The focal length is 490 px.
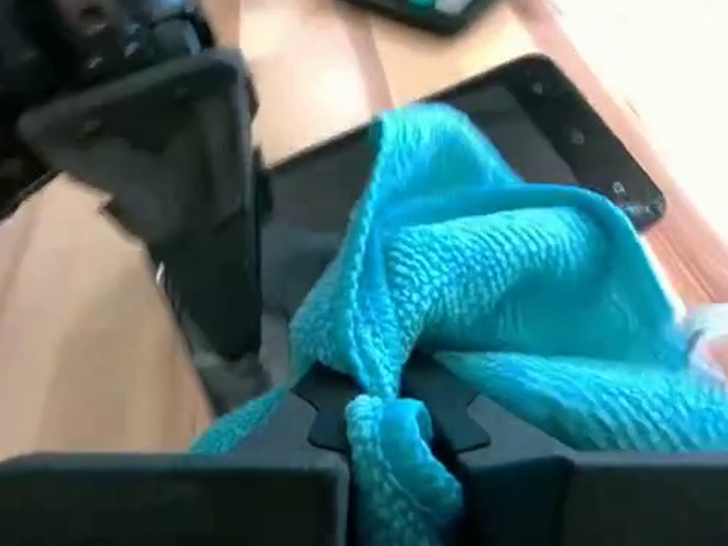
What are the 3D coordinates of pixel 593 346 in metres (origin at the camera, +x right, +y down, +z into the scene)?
(0.049, 0.016, 0.109)

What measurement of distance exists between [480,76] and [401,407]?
266mm

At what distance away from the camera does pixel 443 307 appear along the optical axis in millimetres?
92

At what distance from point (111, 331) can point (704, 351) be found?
252 millimetres

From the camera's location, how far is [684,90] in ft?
0.900

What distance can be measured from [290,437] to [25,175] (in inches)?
4.74

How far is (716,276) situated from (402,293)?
7.39 inches

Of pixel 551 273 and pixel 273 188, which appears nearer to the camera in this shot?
pixel 551 273

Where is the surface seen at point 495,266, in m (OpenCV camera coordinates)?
(0.025, -0.001, 0.098)

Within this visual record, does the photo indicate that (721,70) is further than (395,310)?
Yes

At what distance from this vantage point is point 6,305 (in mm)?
240

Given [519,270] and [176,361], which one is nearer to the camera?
[519,270]

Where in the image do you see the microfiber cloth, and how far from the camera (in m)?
(502, 288), 0.099 m

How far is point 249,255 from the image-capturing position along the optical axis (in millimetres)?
138

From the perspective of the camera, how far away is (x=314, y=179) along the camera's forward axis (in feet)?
0.861

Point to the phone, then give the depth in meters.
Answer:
[563, 123], 0.263 meters

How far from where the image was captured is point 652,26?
30.4 centimetres

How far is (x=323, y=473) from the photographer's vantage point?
35mm

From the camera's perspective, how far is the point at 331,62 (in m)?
0.317
